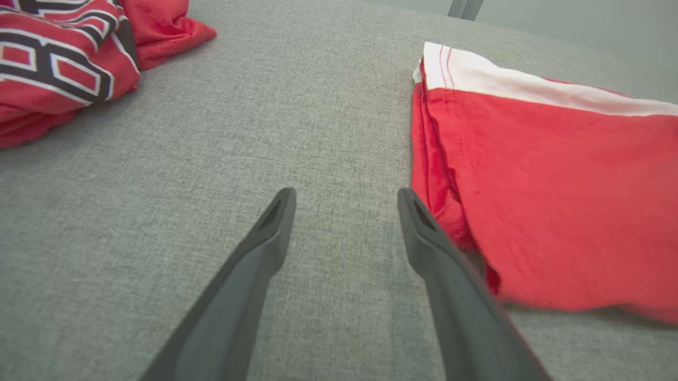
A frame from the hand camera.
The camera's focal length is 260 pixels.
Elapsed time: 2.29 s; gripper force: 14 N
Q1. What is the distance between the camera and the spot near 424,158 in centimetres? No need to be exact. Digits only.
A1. 14

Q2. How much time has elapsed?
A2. The elapsed time is 2.29 s.

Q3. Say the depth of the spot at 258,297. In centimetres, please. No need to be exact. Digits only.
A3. 7

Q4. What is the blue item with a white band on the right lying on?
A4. It's red, not blue, and lies on a grey surface.

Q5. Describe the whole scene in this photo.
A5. Two dark gripper fingers reach in from the bottom over a grey, textured surface. A folded red cloth item with a white band lies on the right, and a crumpled red cloth item with a black and white pattern is at the upper left. A pale grey-green area is visible along the top edge.

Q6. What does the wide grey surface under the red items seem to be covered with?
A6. Woven fabric

